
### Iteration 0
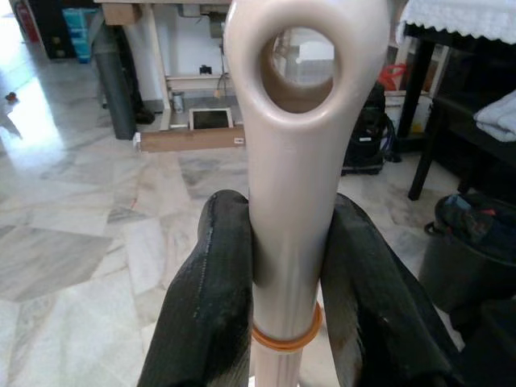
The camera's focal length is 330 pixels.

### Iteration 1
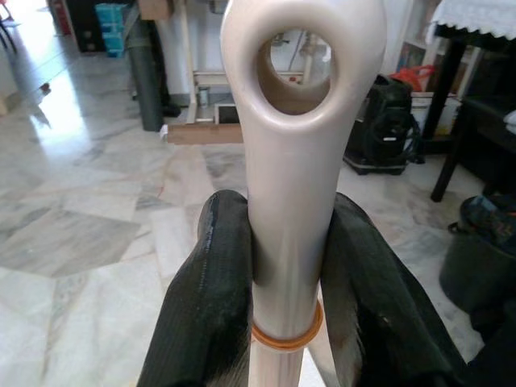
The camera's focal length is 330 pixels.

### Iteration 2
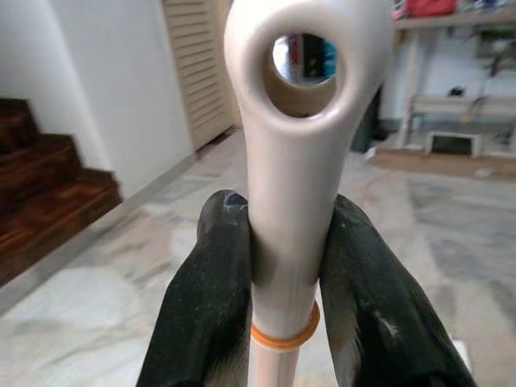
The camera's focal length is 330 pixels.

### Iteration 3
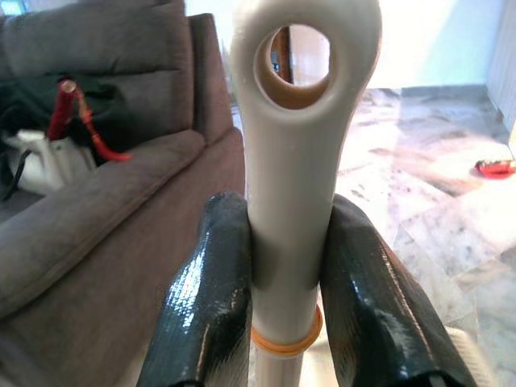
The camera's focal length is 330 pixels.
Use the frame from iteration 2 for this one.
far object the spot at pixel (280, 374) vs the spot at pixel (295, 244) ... the spot at pixel (280, 374)
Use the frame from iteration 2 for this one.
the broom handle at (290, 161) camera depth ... 0.065m
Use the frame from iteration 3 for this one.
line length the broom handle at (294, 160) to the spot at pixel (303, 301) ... 0.046m
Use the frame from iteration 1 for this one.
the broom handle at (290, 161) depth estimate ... 0.065m
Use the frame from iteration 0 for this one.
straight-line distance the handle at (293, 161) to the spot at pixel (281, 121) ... 0.008m
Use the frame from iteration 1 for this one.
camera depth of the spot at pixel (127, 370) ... 0.796m
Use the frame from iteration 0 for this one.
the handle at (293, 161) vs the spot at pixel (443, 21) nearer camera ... the handle at (293, 161)
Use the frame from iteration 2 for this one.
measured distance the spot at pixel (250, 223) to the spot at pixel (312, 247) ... 0.016m
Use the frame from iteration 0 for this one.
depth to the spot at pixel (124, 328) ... 0.885m
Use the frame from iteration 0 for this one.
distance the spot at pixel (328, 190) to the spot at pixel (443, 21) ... 1.416m
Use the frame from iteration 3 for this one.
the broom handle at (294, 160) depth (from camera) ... 0.066m
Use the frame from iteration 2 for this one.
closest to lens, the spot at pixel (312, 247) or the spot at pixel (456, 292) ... the spot at pixel (312, 247)
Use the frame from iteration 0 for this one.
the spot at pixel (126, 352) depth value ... 0.835m
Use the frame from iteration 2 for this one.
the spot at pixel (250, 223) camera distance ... 0.081m
